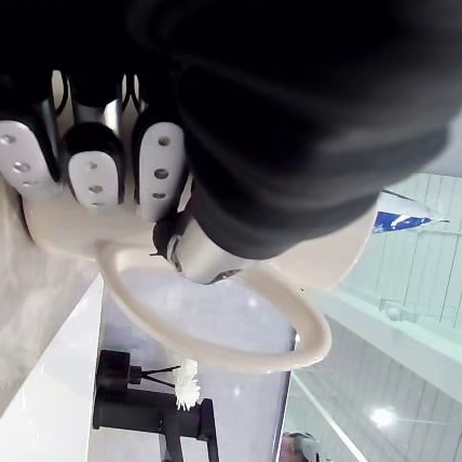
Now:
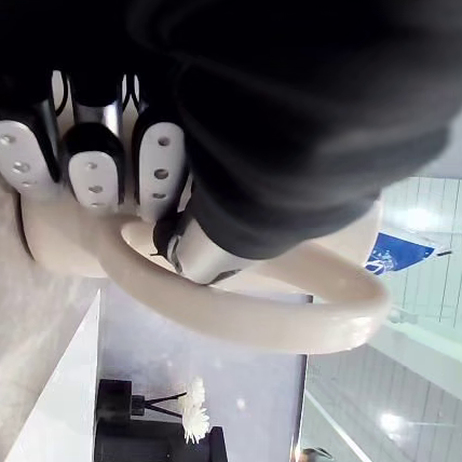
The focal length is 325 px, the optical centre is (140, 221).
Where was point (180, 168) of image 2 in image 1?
on the gripper
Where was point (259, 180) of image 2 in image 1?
on the gripper
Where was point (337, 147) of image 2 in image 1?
on the gripper
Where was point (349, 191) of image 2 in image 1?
on the gripper
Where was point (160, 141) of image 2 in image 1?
on the gripper
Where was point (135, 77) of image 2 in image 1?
on the gripper
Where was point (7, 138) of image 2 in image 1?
on the gripper
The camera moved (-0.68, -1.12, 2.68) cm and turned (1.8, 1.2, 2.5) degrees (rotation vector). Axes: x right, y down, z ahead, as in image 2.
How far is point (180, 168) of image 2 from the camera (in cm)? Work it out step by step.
In image 1: it moves with the camera, so can't triangulate
Estimated depth ≈ 9.2 cm
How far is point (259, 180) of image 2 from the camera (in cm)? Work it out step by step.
In image 1: it moves with the camera, so can't triangulate
Estimated depth ≈ 6.3 cm
